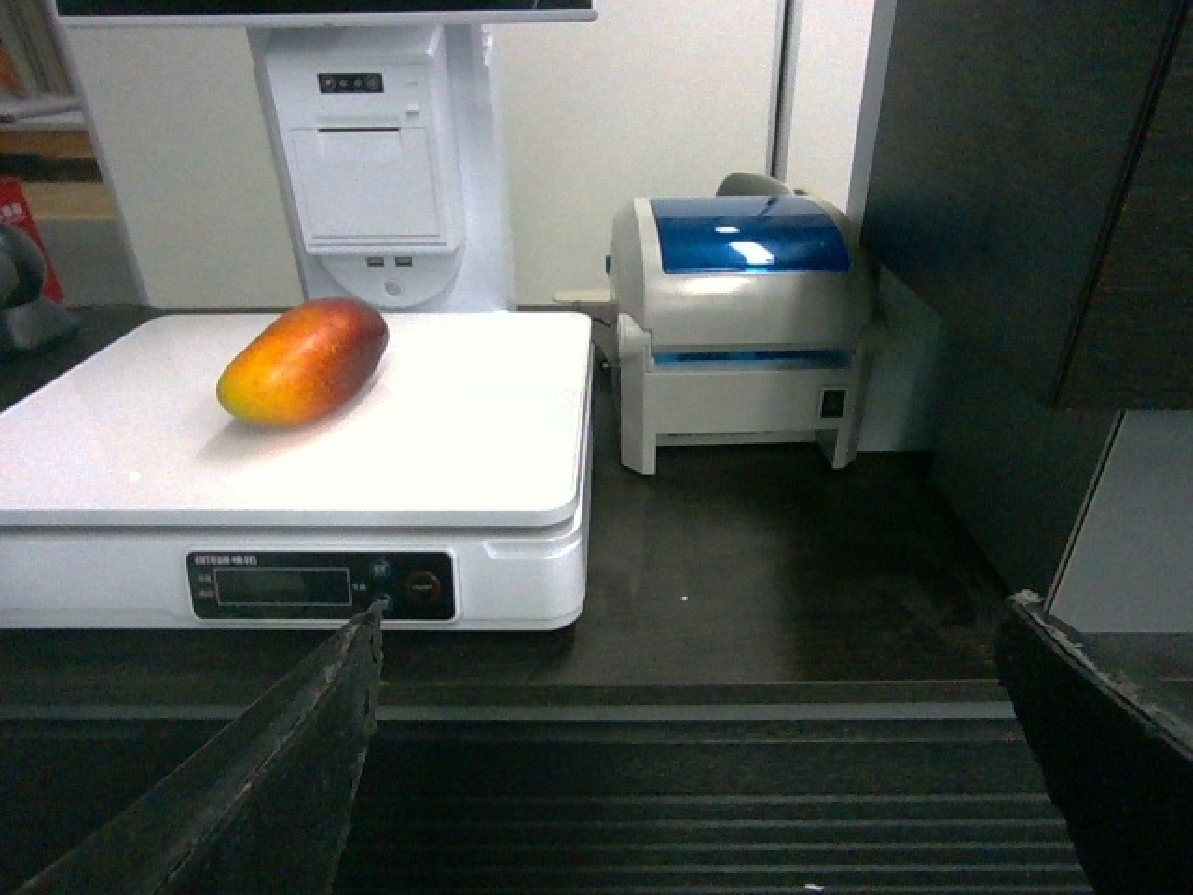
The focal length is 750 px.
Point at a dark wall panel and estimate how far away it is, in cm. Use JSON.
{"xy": [1044, 222], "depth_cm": 27.4}
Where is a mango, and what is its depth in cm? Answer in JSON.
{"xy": [301, 360], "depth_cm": 40.9}
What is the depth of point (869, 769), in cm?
40.4
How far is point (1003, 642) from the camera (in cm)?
9.5
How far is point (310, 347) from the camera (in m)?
0.41
